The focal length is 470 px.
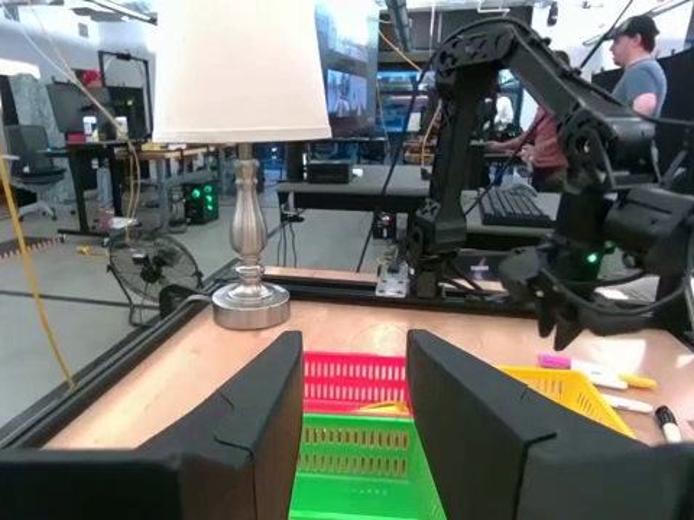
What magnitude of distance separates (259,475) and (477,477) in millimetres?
34

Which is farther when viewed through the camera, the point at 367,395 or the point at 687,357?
the point at 687,357

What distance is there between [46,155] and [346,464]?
185.78 inches

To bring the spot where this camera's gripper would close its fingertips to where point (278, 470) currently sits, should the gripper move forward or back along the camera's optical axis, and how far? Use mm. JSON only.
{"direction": "back", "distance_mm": 37}

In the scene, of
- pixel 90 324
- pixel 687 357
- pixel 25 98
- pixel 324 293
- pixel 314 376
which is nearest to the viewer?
pixel 314 376

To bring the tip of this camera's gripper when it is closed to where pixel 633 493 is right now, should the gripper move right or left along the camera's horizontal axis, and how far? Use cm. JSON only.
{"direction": "right", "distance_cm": 2.5}

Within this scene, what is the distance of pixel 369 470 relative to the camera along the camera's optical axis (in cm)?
41.1

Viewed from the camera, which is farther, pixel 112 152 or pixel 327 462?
pixel 112 152

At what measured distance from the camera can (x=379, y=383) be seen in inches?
21.28

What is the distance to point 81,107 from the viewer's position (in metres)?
4.131

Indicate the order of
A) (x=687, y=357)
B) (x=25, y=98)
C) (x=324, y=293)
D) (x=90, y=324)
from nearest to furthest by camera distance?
(x=687, y=357) → (x=324, y=293) → (x=90, y=324) → (x=25, y=98)

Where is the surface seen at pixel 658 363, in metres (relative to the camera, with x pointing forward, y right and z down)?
(0.691, 0.435, 0.146)

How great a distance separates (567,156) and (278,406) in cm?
51.5

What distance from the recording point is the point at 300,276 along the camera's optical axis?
103.0cm

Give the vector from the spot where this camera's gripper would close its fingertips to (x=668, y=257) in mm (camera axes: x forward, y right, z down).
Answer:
(366, 307, -22)

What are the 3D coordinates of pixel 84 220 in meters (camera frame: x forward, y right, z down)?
(4.292, -2.531, -0.384)

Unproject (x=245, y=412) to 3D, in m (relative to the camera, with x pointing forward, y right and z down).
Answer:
(0.067, -0.015, 0.022)

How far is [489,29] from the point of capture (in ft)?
1.984

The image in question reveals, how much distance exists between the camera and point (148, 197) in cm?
431.7

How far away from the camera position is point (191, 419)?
2.55 inches

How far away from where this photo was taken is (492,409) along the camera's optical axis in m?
0.069

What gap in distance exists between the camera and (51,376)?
213.4cm

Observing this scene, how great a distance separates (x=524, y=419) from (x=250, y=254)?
0.778 metres

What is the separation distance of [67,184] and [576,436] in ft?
17.035

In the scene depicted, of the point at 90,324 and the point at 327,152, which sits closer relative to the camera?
the point at 327,152

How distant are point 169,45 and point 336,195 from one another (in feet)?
2.957

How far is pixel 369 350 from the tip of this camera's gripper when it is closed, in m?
0.632
